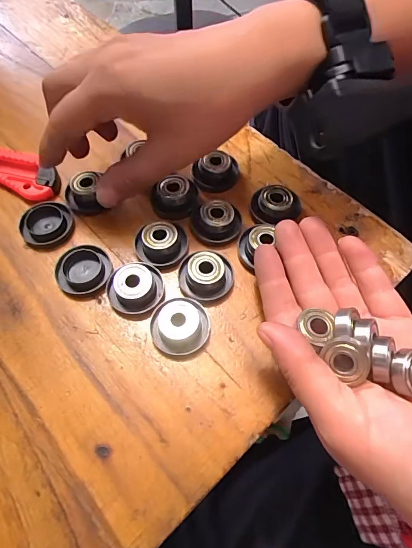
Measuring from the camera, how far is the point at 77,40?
34.6 centimetres

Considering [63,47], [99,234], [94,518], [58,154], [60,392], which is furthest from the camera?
[63,47]

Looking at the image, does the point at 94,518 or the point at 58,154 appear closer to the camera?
the point at 94,518

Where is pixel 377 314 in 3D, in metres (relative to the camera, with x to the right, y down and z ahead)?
(0.089, 0.021, 0.193)

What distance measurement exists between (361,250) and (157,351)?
0.402ft

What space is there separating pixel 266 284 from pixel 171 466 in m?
0.102

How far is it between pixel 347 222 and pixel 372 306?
0.074 metres

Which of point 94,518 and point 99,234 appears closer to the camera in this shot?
point 94,518

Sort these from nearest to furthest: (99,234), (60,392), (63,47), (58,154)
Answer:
1. (60,392)
2. (58,154)
3. (99,234)
4. (63,47)

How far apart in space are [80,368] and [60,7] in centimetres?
36.5

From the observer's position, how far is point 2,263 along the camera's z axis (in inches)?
9.13

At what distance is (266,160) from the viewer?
0.273 m

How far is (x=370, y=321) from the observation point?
17.8cm

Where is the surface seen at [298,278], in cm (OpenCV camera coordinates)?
(5.0, 0.3, 20.1)

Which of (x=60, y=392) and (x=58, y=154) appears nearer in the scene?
(x=60, y=392)

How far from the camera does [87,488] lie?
0.174 meters

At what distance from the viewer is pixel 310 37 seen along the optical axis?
181 millimetres

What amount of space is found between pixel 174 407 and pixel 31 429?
0.072 m

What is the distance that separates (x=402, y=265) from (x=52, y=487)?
0.230 meters

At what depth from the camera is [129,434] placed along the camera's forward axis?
7.30 inches

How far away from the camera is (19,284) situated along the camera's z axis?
0.225m

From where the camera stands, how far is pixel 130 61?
175 millimetres

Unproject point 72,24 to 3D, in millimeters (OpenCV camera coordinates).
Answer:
(-128, -239, 356)
